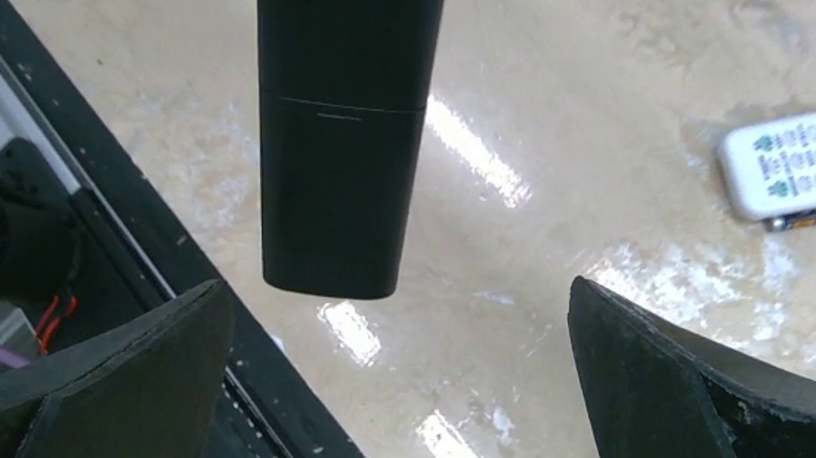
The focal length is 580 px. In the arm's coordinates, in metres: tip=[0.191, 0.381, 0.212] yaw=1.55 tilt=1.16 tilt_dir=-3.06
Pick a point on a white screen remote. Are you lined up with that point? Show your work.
White screen remote: pixel (800, 163)
Going straight down, the gripper lands at: (482, 344)
Error right in the picture ≈ 0.167 m
Error up in the picture ≈ 0.085 m
Picture right, in the arm's axes = (cos(yaw), sin(yaw)) = (cos(1.55), sin(1.55)) = (0.021, 1.000)
Picture up, in the arm's axes = (-sin(yaw), cos(yaw)) = (-1.000, 0.021)
Move = error right * picture right + error up * picture up = 0.167 * (0.021, 1.000) + 0.085 * (-1.000, 0.021) = (-0.081, 0.169) m
Goal = tip + move = (0.191, 0.381) + (-0.081, 0.169) = (0.110, 0.550) m
Distance to move = sqrt((-0.081)^2 + 0.169^2) = 0.187 m
Lined up (within 0.02 m)? 0.187 >= 0.02, so no
